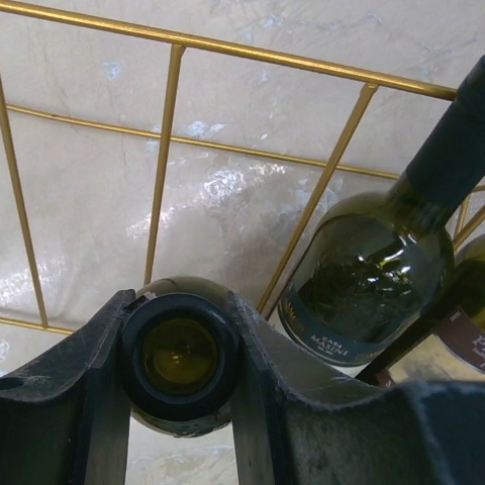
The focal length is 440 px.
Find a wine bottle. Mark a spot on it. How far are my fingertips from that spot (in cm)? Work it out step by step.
Where the fingertips would meet: pixel (179, 326), depth ≈ 14.8 cm
Wine bottle: pixel (178, 354), depth ≈ 12.0 cm
Ahead = object depth - fingertip depth = 12.0 - 14.8 = -2.8 cm
Right of the fingertips ≈ 0.0 cm
Down from the fingertips ≈ 0.3 cm
Total distance = √(ahead² + right² + down²) = √((-2.8)² + 0.0² + 0.3²) = 2.8 cm
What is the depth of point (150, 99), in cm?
38.9
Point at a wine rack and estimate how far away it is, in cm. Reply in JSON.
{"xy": [374, 81], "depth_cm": 18.3}
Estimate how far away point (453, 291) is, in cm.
24.7
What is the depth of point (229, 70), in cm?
38.7
